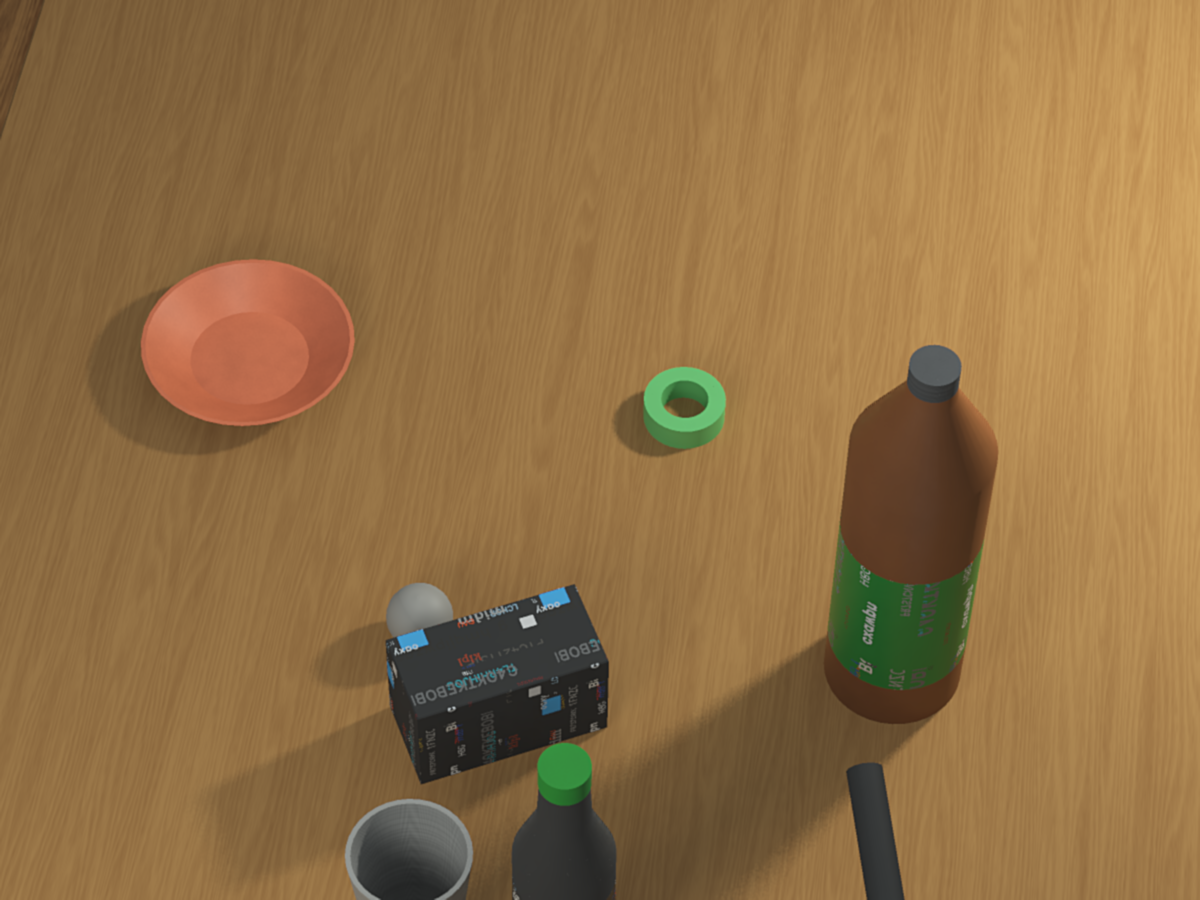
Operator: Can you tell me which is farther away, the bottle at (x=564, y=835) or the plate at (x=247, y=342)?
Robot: The plate
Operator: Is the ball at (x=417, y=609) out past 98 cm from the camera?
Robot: Yep
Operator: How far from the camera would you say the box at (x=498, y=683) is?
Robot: Approx. 213 cm
